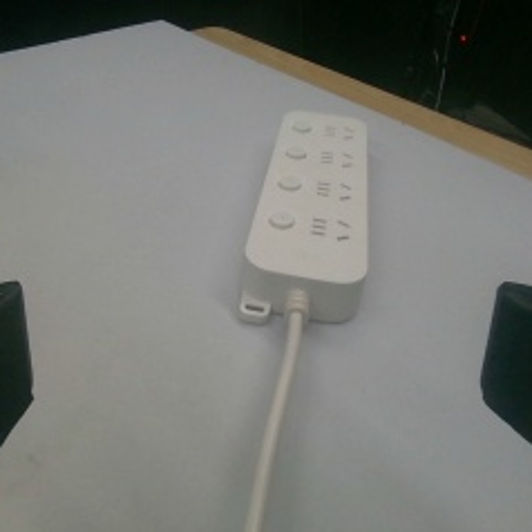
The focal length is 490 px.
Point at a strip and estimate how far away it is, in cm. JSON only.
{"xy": [311, 213], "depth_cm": 29.5}
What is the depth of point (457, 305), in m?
0.29
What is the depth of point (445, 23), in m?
1.83
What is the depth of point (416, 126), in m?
0.50
